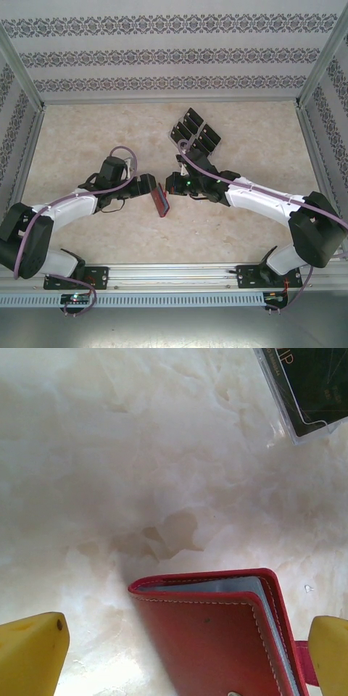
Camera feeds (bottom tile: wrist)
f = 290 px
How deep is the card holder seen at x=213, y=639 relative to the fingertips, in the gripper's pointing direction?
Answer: Approximately 1.6 cm
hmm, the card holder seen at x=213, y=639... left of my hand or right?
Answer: Right
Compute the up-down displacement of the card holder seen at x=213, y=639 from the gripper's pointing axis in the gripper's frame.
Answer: 2.3 cm down
